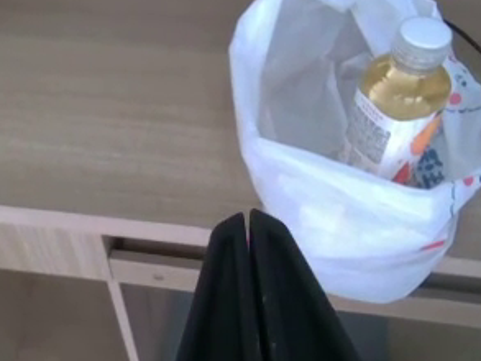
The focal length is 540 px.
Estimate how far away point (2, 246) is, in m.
0.62
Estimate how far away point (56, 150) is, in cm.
57.4
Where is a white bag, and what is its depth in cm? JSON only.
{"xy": [370, 225], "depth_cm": 43.8}
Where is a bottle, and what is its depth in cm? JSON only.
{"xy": [403, 91], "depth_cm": 42.0}
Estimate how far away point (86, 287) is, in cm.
117.2
